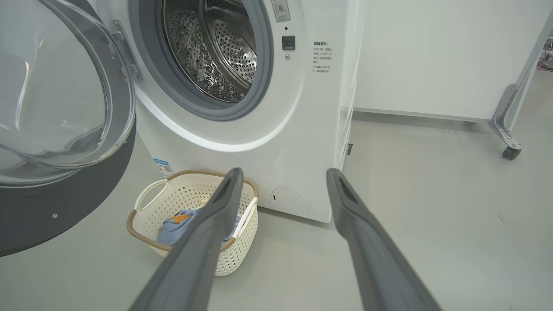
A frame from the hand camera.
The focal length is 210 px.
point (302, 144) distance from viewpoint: 0.462 meters
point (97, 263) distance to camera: 0.589 meters
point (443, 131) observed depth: 0.977 meters
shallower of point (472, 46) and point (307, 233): point (307, 233)
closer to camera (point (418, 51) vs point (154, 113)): point (154, 113)
